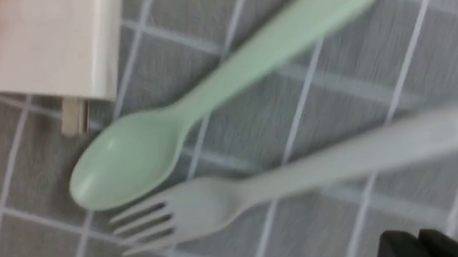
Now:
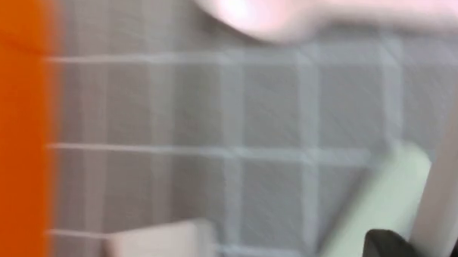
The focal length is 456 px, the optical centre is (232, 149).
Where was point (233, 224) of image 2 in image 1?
[143, 1]
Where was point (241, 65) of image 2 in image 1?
out of view
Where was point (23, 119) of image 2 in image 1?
out of view
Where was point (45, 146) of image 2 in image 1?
out of view
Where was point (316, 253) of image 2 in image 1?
[233, 46]
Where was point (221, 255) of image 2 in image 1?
[124, 34]
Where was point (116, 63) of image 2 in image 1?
out of view
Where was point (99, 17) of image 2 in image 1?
out of view
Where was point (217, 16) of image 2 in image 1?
out of view
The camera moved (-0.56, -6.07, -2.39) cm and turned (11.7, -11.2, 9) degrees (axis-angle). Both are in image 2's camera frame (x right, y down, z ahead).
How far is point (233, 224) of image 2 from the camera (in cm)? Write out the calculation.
In image 1: (143, 1)
Lens distortion: small
With the camera's turn undone = (143, 1) rotated by (-11.7, 11.2, -9) degrees = (221, 109)
Shift in y = 109 − 224 = -115 px
Pixels from centre = 109 − 149 = -40 px
Depth = (focal length × move down − pixels from centre × move ahead) ÷ shift = (456 × (-6.07) − (-40) × (-2.39)) ÷ (-115) = (-2767.92 − 95.6) ÷ (-115) = -2863.52 ÷ (-115) = 24.9 cm
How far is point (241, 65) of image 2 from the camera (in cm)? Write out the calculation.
In image 1: out of view, so can't triangulate
Estimated depth ≈ 25.4 cm
